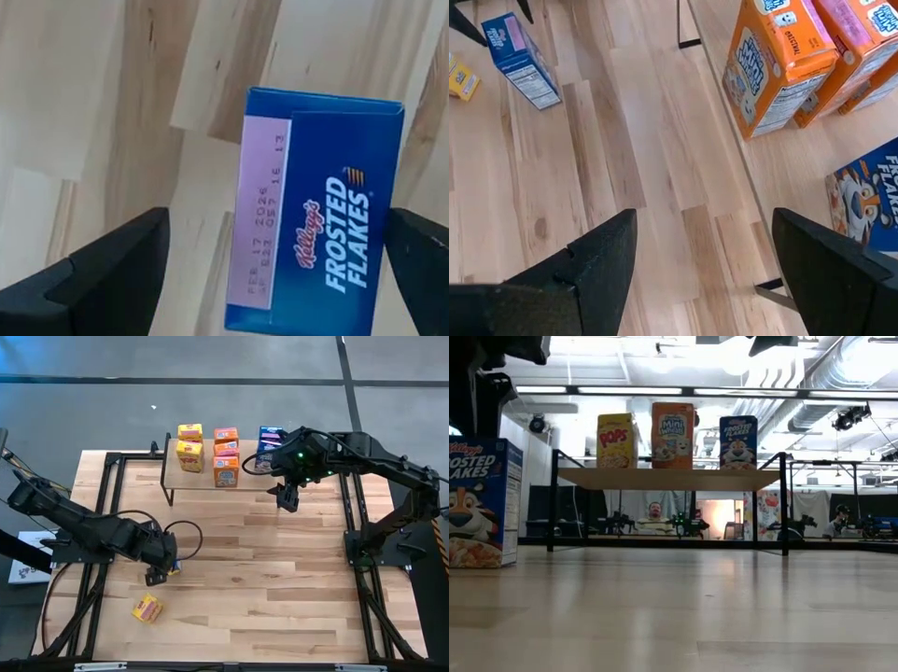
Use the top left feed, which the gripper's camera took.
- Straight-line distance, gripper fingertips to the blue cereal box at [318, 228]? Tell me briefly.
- roughly 1.0 cm
